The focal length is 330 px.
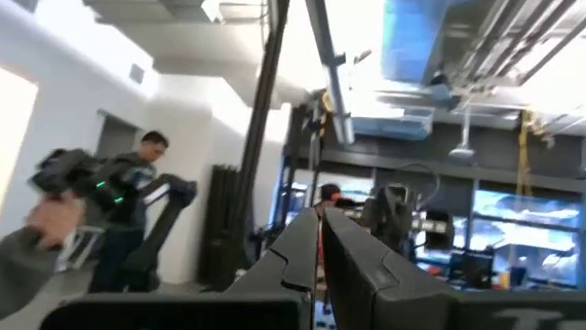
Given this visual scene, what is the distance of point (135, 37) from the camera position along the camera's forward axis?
4.443 m

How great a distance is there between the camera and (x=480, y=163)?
4.789 metres

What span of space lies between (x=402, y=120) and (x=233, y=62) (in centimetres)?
250.8

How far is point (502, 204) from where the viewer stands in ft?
15.133

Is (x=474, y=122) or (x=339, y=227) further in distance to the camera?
(x=474, y=122)

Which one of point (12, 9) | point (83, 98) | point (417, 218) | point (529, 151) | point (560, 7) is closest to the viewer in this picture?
point (417, 218)

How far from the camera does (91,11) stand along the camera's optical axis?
404.3 cm

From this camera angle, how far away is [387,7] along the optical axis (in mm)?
2748

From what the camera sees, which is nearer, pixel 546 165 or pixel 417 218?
pixel 417 218

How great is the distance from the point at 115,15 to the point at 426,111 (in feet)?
13.406

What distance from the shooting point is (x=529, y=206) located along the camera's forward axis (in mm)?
4526

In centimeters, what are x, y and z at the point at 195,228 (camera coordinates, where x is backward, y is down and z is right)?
(-464.4, 88.9, -136.0)

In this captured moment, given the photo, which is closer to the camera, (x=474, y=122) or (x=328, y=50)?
(x=328, y=50)

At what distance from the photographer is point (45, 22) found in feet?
11.748

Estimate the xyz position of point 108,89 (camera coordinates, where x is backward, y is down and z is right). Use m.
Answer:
(-4.306, -0.966, -2.386)

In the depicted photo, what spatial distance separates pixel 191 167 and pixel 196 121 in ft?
2.168

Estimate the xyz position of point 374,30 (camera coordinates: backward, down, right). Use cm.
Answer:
(-322.3, -129.6, 78.2)

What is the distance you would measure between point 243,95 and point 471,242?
3919 millimetres

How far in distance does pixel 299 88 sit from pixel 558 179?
12.453 feet

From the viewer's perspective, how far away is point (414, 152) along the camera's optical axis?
5043 millimetres

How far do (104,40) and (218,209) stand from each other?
2.687 m

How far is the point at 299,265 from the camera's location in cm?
6.8

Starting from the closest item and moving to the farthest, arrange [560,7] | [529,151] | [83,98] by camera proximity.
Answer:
1. [560,7]
2. [83,98]
3. [529,151]
